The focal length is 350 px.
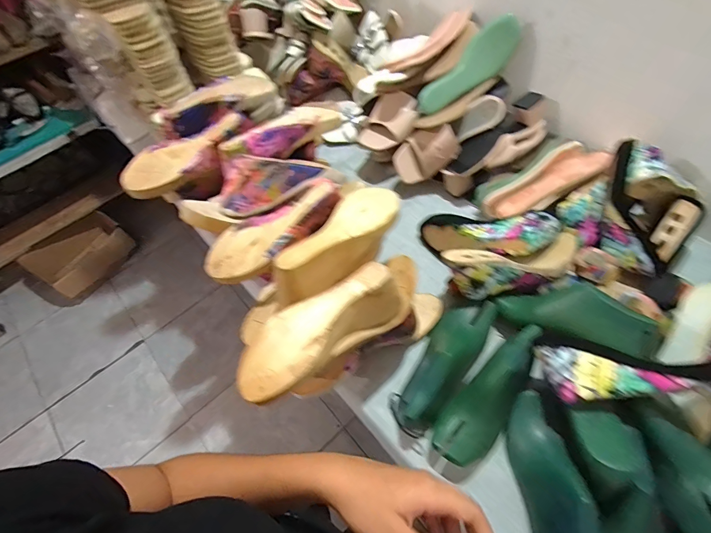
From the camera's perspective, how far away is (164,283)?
1.695 meters

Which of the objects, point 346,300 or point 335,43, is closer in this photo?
point 346,300

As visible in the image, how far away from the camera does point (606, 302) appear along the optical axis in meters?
0.499

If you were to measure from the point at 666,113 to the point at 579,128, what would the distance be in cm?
13.4

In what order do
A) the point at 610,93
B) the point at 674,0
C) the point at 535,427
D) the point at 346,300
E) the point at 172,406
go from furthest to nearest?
the point at 172,406 > the point at 610,93 > the point at 674,0 > the point at 535,427 > the point at 346,300

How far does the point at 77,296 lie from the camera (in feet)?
5.233

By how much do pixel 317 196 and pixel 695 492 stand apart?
0.578 meters

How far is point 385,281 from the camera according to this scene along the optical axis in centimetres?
43.5

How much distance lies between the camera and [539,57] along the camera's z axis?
702mm

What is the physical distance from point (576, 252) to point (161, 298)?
1.652 m

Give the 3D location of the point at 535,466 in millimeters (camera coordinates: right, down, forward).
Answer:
(244, 272, 481)

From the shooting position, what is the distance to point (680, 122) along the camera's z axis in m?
0.646

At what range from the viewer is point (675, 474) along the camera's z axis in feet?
1.373

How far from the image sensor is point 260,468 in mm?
318

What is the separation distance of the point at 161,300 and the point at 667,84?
1.820 meters

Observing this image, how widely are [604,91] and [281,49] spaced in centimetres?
77.7

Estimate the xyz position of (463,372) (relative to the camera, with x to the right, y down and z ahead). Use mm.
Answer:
(172, 169, 567)

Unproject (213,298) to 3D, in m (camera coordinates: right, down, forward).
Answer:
(-0.641, 0.143, 1.606)

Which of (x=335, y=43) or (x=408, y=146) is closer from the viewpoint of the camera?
(x=408, y=146)

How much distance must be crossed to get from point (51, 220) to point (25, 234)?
0.122 meters

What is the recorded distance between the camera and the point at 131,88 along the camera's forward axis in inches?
37.28

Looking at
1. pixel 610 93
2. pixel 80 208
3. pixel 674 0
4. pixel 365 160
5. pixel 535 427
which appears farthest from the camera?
pixel 80 208

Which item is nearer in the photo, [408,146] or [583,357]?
[583,357]
